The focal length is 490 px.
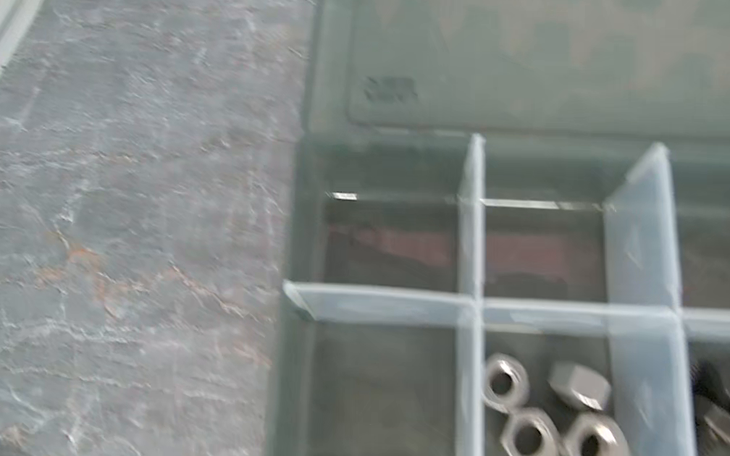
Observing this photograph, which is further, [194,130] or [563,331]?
[194,130]

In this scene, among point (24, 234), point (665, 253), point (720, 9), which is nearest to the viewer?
point (665, 253)

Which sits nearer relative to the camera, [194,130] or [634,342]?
[634,342]

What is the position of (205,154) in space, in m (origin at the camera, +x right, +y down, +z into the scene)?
(-0.083, -0.034, 0.267)

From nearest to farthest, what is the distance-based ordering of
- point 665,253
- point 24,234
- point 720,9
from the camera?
point 665,253
point 24,234
point 720,9

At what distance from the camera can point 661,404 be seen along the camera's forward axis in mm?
171

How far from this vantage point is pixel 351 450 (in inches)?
8.21

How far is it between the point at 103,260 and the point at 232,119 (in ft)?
0.308

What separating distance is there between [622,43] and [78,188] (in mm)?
301

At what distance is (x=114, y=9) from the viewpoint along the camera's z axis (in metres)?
0.301

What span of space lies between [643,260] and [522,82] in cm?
11.6

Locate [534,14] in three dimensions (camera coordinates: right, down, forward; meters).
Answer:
(0.096, -0.110, 0.282)

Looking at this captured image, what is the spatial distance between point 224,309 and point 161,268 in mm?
38

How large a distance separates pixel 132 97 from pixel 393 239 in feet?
0.532

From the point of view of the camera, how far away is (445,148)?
21.0 centimetres

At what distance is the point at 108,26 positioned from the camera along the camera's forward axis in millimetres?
298

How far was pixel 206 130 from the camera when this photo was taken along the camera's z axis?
271 mm

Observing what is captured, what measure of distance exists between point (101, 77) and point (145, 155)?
2.14 inches

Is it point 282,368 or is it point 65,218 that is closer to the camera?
point 282,368

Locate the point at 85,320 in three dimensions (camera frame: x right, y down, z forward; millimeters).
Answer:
(-135, 43, 239)

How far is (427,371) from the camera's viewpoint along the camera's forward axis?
218mm

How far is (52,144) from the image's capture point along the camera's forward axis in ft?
0.897

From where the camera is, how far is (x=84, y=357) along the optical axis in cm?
23.3
